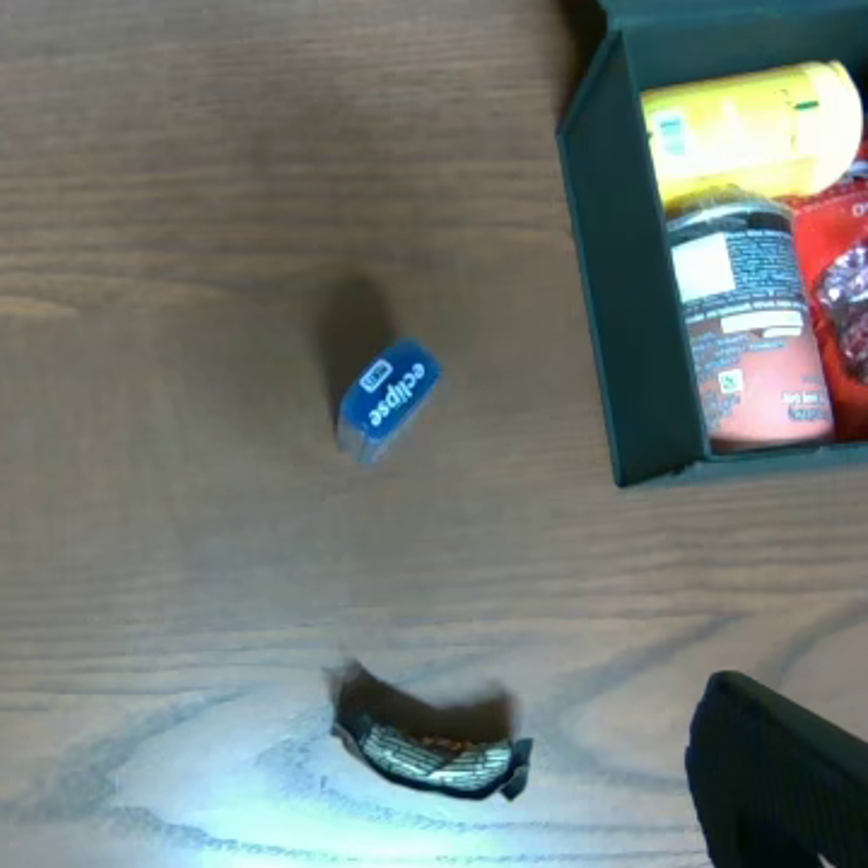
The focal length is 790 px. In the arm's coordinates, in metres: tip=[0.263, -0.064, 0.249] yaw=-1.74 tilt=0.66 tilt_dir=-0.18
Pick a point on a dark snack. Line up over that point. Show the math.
Dark snack: pixel (466, 770)
Spot straight below the gripper: (314, 626)
Gap right in the image ~ 0.060 m
Gap up in the image ~ -0.054 m
Image right, in the arm's axes = (cos(yaw), sin(yaw)) = (cos(-1.74), sin(-1.74)) = (-0.168, -0.986)
Image up, in the arm's axes = (-sin(yaw), cos(yaw)) = (0.986, -0.168)
Move = gap right * image right + gap up * image up = 0.060 * (-0.168, -0.986) + (-0.054) * (0.986, -0.168) = (-0.063, -0.050) m
Target = tip + move = (0.263, -0.064) + (-0.063, -0.050) = (0.200, -0.114) m
Length of the move = sqrt((-0.063)**2 + (-0.050)**2) = 0.080 m
Lined up before the move (within 0.02 m)? 0.080 >= 0.02, so no
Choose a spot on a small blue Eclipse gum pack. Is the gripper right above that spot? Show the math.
Small blue Eclipse gum pack: pixel (384, 399)
Spot straight below the gripper: (314, 626)
Gap right in the image ~ 0.024 m
Gap up in the image ~ 0.084 m
Image right, in the arm's axes = (cos(yaw), sin(yaw)) = (cos(-1.74), sin(-1.74)) = (-0.168, -0.986)
Image up, in the arm's axes = (-sin(yaw), cos(yaw)) = (0.986, -0.168)
Move = gap right * image right + gap up * image up = 0.024 * (-0.168, -0.986) + 0.084 * (0.986, -0.168) = (0.079, -0.038) m
Target = tip + move = (0.263, -0.064) + (0.079, -0.038) = (0.342, -0.102) m
Length of the move = sqrt(0.079**2 + (-0.038)**2) = 0.088 m
Lined up (within 0.02 m)? 0.088 >= 0.02, so no
